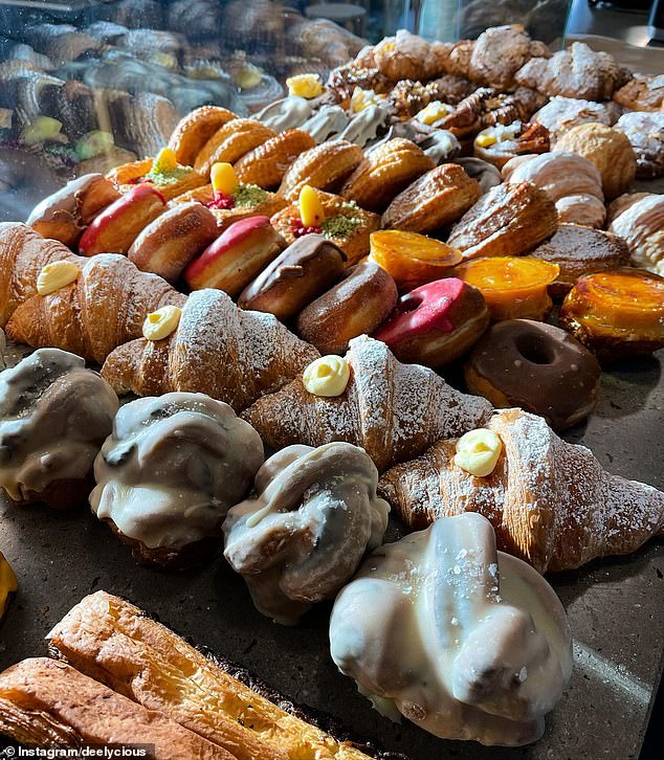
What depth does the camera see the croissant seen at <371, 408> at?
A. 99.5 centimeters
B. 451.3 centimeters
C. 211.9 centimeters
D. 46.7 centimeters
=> D
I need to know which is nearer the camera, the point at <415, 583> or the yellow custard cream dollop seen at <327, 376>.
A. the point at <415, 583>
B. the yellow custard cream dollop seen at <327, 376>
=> A
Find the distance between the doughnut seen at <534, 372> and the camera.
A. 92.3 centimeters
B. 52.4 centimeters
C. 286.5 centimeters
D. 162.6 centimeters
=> B
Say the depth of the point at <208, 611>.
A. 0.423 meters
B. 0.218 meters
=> A
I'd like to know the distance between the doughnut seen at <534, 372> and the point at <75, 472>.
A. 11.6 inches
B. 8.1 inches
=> A
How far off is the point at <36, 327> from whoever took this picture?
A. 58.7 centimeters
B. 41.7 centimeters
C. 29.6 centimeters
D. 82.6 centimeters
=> A
